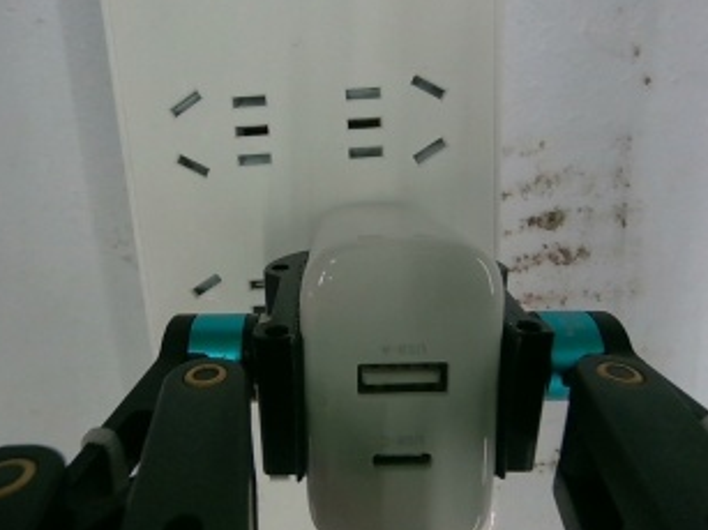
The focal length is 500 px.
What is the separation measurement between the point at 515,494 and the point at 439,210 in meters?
0.104

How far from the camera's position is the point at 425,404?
0.258 ft

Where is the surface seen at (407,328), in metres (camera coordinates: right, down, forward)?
(0.008, 0.009, 0.076)

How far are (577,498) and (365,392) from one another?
3.3 centimetres

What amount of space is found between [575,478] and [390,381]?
0.029 metres

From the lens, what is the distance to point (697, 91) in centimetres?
13.8

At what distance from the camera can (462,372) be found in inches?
3.07

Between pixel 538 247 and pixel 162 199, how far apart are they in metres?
0.103

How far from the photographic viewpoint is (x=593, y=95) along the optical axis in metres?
0.138

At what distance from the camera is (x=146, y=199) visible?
0.114 m

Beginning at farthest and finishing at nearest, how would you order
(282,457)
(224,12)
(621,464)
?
(224,12)
(282,457)
(621,464)

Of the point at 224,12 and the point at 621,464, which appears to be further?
the point at 224,12

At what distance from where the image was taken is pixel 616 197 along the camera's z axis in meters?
0.144

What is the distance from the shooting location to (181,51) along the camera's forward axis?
10.7 centimetres

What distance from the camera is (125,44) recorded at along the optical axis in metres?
0.107

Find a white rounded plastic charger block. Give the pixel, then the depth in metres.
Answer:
[402, 388], 0.078 metres

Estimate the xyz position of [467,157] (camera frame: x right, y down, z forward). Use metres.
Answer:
(0.025, -0.024, 0.114)

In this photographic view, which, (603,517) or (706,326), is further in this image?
(706,326)

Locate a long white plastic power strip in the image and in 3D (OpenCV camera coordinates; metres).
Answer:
(303,162), at (-0.012, -0.023, 0.113)
